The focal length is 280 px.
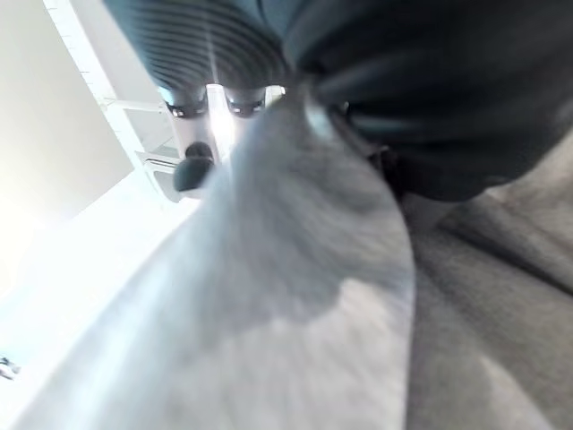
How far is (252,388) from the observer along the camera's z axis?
0.175 ft

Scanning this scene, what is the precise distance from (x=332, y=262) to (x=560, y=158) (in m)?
0.100

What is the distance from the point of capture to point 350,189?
69 mm

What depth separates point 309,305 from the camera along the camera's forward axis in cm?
6.3

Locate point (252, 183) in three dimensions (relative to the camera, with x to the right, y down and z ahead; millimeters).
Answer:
(-10, -12, 72)

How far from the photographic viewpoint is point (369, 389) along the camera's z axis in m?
0.057

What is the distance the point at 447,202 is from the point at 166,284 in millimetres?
65

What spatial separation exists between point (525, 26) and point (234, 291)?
63 millimetres

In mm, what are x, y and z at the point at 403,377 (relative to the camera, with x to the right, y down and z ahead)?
(23, 31, 60)

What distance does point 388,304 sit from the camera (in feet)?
0.218

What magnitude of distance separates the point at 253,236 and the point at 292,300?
0.018 m

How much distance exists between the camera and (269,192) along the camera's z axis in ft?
0.233

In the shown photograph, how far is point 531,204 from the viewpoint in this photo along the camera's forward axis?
0.091m

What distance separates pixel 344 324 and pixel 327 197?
0.031 m

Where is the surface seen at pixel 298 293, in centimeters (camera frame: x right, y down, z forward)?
(0.1, 1.4, 6.4)

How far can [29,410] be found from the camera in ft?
0.219

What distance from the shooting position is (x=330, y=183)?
0.231 ft

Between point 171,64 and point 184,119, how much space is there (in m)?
0.059
